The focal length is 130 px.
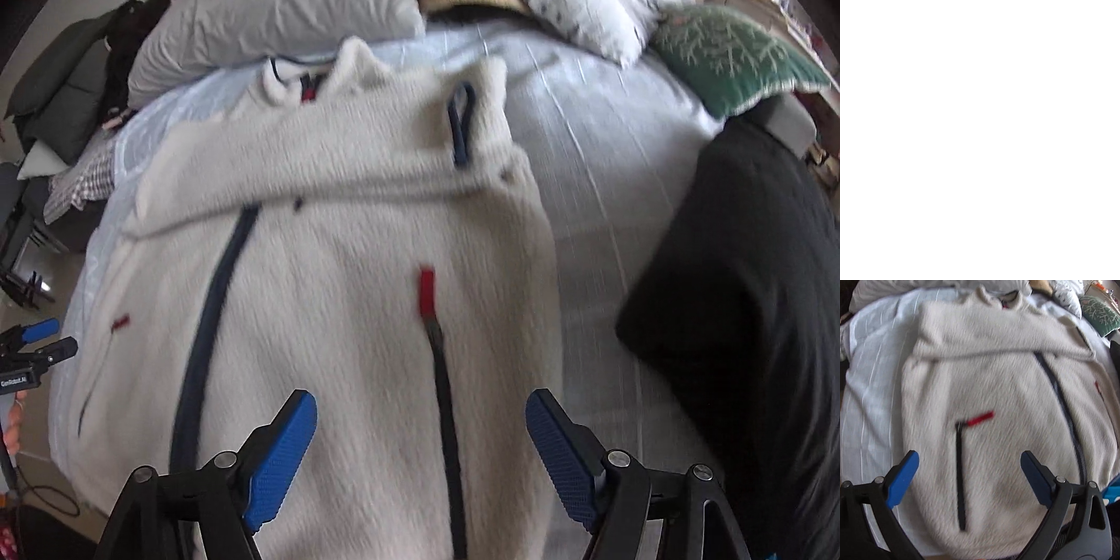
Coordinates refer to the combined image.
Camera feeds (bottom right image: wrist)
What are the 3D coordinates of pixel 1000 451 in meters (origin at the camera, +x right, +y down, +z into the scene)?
(0.027, 0.039, 0.164)

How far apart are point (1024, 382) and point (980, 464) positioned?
0.147 meters

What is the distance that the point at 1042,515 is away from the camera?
135mm

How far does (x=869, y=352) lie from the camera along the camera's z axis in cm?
21.9

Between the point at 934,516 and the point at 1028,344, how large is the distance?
337 mm

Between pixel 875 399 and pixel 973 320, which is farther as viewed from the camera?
pixel 973 320

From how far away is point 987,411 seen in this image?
183 mm

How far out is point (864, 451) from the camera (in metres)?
0.157

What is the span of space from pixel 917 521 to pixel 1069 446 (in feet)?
0.843

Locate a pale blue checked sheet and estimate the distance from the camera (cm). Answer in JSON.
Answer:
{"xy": [866, 392], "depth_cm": 19.0}

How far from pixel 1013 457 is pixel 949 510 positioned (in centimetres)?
10.2

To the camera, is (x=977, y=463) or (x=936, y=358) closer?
(x=977, y=463)

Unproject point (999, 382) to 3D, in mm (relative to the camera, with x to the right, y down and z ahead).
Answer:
(31, -58, 200)

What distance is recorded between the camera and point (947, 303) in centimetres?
27.3

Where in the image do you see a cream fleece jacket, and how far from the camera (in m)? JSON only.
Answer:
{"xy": [996, 383], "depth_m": 0.199}

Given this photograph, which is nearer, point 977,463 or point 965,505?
point 965,505

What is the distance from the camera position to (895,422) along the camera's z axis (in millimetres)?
182

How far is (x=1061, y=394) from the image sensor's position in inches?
8.30

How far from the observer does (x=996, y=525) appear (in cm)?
12.1
